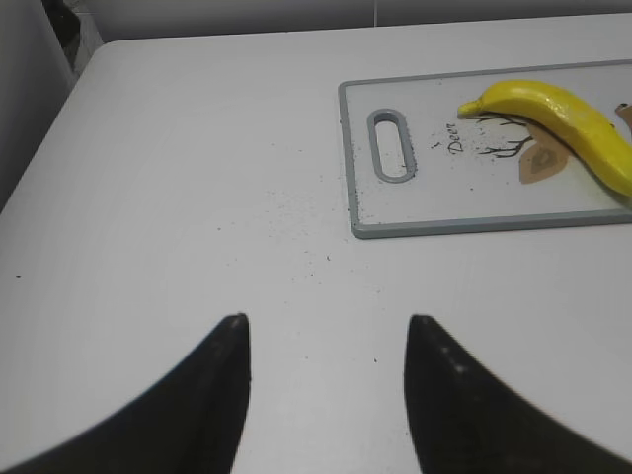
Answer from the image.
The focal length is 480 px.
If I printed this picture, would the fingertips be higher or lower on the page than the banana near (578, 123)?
lower
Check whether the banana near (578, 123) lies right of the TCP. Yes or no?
yes
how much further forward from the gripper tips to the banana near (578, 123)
35.5 cm
